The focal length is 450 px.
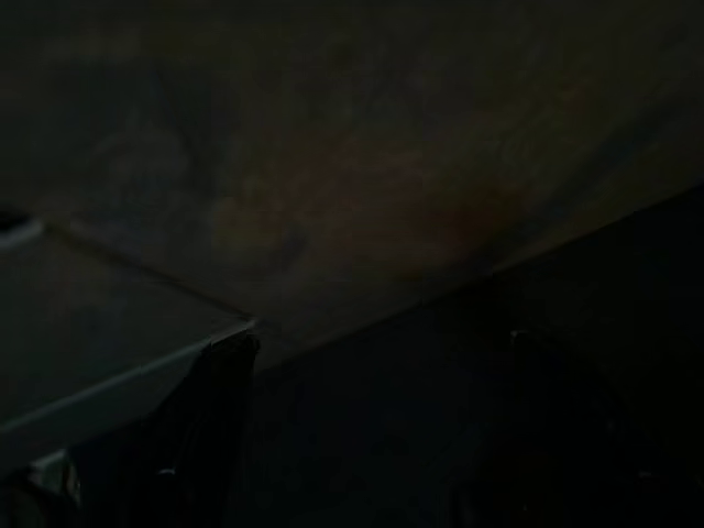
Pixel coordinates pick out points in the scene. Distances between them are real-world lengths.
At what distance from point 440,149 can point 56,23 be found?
19.1 cm

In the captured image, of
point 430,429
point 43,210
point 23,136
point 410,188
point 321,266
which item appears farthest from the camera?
point 430,429

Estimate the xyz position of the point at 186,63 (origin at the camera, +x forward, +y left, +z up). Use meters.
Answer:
(0.143, 0.055, 0.065)

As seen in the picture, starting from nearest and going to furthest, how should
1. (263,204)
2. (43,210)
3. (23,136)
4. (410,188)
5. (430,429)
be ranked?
(23,136), (43,210), (263,204), (410,188), (430,429)

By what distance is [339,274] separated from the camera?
0.413 meters

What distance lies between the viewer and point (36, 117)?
14.1 cm

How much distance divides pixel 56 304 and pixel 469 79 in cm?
26.0

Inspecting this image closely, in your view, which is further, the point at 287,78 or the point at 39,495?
the point at 39,495

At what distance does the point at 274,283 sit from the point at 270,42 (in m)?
0.243

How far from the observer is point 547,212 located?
1.600 ft

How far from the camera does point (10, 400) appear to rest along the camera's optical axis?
40.3cm

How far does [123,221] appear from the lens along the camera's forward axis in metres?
0.211

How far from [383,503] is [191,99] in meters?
0.662

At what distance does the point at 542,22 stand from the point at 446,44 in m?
0.047

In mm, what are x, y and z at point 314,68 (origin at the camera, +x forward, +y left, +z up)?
(165, 15, 73)

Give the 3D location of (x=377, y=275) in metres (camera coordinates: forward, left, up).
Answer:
(0.461, -0.024, -0.013)

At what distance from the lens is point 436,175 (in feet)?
0.945

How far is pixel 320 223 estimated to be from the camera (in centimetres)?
29.3

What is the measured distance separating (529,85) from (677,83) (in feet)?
0.468

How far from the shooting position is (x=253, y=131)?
7.29 inches

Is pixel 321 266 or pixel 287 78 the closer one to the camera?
pixel 287 78

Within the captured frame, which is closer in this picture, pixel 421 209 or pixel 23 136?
pixel 23 136

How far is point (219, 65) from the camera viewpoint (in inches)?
5.83
